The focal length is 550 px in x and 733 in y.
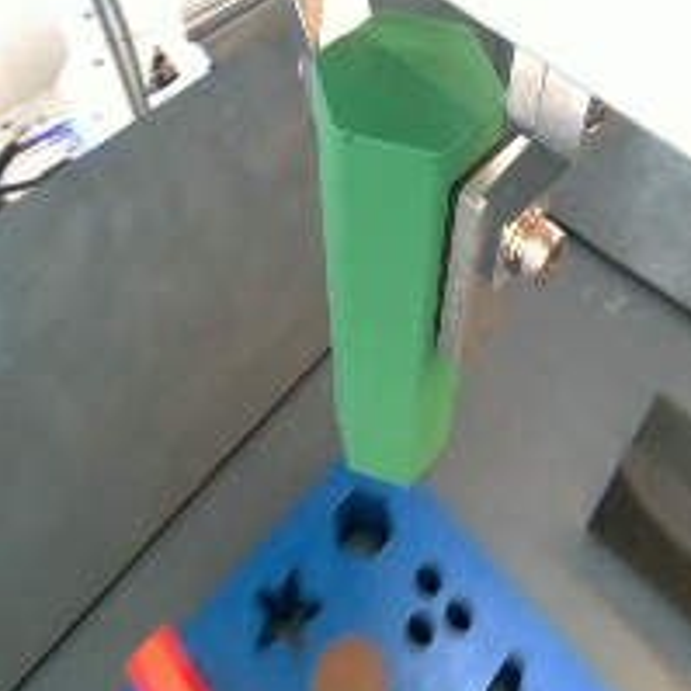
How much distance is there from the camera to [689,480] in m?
0.428

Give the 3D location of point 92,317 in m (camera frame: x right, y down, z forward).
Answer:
(-0.186, -0.015, 0.409)

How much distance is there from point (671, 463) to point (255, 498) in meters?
0.347

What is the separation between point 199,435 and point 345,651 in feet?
0.698

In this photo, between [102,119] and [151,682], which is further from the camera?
[102,119]

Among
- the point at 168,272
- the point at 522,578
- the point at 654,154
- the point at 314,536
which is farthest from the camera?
the point at 654,154

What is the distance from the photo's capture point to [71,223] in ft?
1.320

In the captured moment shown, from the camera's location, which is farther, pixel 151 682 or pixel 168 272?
pixel 168 272

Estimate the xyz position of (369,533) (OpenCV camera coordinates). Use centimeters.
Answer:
(1.9, 11.1, 42.3)

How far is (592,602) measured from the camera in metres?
0.393

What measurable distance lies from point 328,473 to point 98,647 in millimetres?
191

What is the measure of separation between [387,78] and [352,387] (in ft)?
0.220

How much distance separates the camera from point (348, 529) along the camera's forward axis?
419mm

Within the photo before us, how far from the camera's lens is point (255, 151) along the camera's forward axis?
480 millimetres

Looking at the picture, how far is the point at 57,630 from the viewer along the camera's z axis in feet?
1.281

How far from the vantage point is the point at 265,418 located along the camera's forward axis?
487 mm

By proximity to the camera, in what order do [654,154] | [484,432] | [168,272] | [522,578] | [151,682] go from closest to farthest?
[151,682] < [522,578] < [168,272] < [484,432] < [654,154]

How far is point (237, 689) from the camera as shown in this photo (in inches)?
12.93

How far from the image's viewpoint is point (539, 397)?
0.488 metres

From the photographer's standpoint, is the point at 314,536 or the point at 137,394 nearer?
the point at 314,536

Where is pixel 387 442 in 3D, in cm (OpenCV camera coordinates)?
(1.3, 2.3, 17.2)

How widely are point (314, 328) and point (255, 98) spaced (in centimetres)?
15.9

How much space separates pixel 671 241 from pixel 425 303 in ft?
1.659
